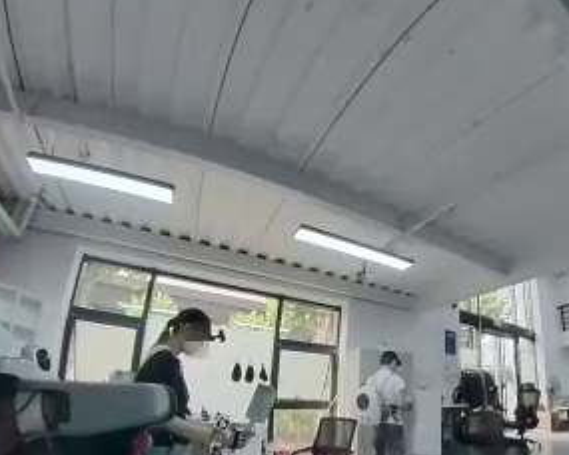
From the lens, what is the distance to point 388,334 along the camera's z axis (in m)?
4.337

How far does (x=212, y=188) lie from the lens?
304.7 cm

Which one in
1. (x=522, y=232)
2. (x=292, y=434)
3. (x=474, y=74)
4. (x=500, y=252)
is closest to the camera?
(x=474, y=74)

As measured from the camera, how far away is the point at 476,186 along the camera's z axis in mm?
2186

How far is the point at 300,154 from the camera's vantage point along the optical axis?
95.89 inches

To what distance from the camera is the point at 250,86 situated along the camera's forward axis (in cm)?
201.3

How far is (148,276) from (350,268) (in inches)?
105.43

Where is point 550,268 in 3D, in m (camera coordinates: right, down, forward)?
(2.870, 0.276, 2.475)

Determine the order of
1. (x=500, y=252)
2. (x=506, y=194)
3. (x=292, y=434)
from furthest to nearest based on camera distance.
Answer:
1. (x=292, y=434)
2. (x=500, y=252)
3. (x=506, y=194)

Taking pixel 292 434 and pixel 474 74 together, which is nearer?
pixel 474 74

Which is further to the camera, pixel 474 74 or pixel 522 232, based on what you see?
pixel 522 232

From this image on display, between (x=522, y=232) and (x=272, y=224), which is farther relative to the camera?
(x=272, y=224)

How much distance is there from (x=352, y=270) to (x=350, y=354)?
1.175 m

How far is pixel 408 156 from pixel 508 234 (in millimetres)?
1504

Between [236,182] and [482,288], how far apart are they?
124.64 inches

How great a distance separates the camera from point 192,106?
7.348 feet

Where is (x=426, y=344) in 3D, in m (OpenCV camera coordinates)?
(2.286, 1.914, 4.410)

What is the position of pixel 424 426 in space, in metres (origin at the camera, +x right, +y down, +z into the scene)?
(1.764, 2.737, 3.257)

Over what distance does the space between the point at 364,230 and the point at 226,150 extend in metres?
1.570

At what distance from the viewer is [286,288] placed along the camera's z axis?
14.769ft

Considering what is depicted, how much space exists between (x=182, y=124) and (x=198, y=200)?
0.977 metres

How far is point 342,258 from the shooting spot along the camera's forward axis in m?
3.908

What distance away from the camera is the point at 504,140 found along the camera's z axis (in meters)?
1.739
